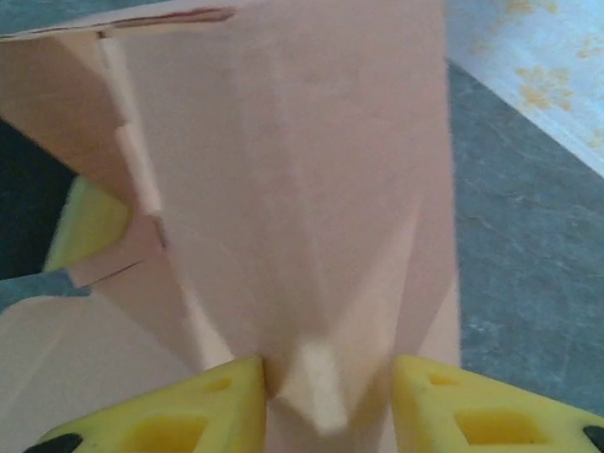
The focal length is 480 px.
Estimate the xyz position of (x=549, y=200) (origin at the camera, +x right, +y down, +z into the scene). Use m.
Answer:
(0.225, -0.023, 0.422)

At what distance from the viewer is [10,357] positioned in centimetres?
27.0

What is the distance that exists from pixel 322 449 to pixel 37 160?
4.81 inches

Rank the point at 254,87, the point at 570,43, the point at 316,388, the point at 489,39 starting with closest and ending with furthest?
the point at 254,87, the point at 316,388, the point at 570,43, the point at 489,39

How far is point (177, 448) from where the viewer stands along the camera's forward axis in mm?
75

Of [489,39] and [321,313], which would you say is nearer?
[321,313]

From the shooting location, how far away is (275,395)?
0.333 ft

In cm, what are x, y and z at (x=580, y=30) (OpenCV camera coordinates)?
(22.5, -15.8, 36.5)

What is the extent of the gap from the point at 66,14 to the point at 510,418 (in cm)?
40.3

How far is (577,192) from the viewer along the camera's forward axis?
435 millimetres

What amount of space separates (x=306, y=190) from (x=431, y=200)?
0.039m

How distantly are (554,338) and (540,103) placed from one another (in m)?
0.214

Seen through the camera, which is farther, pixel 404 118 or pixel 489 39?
pixel 489 39

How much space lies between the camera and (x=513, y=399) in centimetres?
7.2

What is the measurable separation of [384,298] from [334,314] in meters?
0.016

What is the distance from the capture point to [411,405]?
77mm

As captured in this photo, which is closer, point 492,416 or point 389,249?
point 492,416

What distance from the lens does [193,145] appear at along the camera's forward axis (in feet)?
0.287

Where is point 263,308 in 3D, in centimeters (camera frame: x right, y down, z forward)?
(-0.7, 1.5, 9.3)

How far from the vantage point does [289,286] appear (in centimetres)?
8.4

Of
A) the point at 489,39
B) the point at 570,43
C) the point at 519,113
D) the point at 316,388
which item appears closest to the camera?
the point at 316,388

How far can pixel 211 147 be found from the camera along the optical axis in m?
0.083

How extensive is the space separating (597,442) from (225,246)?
0.221 ft
